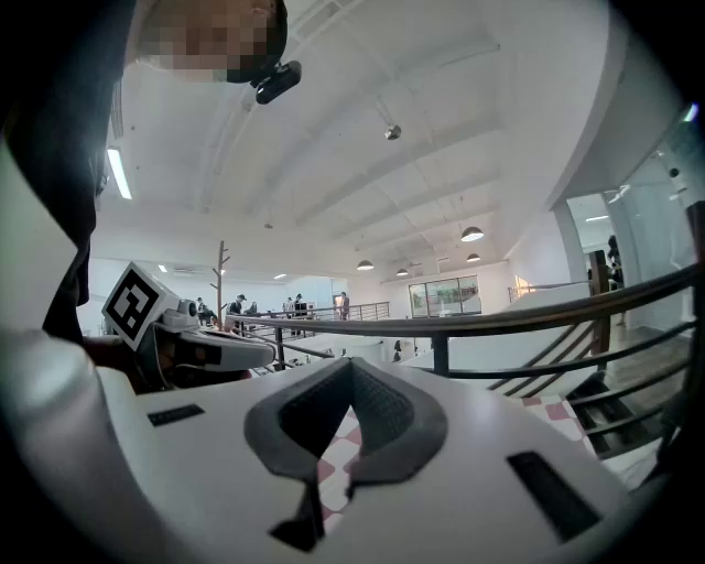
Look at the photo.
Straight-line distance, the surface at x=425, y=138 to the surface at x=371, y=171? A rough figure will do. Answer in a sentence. I'd say 125 cm.
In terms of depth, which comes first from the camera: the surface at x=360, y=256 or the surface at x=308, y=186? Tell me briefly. The surface at x=308, y=186, I think.
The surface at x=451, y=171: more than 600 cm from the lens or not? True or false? False.
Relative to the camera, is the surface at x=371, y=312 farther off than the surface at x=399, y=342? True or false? False.
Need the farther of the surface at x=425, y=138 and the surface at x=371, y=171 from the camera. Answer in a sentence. The surface at x=371, y=171 is farther.
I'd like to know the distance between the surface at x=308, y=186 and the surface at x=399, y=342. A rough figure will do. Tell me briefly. Roughly 705 cm in a straight line.
